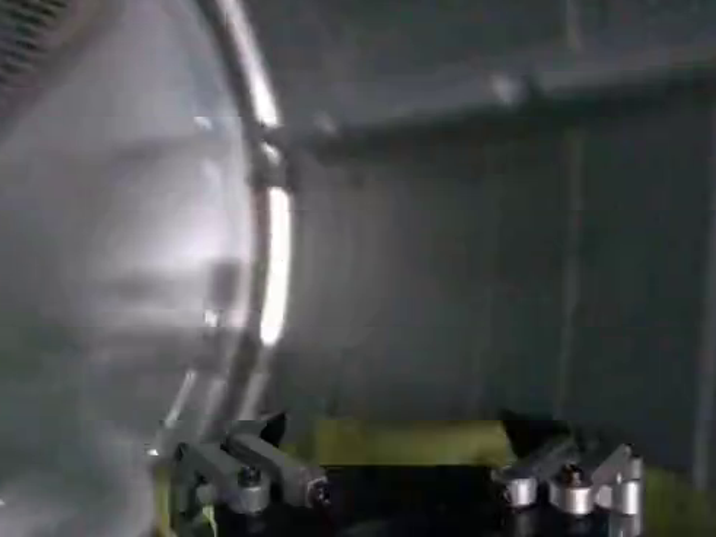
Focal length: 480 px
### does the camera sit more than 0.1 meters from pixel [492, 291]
yes

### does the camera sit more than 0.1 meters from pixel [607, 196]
yes

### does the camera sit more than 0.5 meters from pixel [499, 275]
no

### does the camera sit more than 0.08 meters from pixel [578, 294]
yes

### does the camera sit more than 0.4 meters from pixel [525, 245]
no

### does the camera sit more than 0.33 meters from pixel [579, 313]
no

